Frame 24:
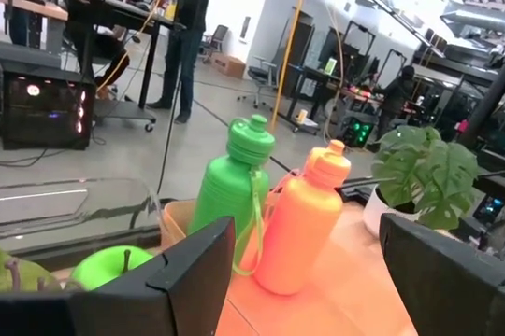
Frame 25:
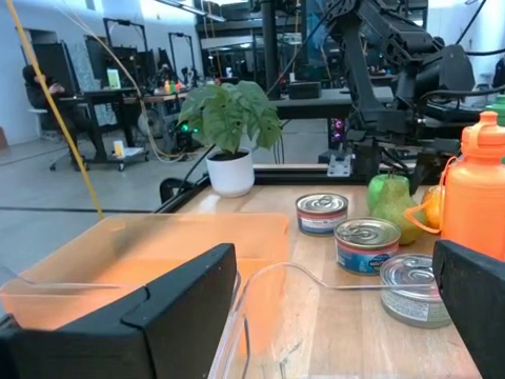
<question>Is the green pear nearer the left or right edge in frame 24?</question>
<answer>left</answer>
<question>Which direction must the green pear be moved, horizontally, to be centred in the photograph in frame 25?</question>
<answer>left</answer>
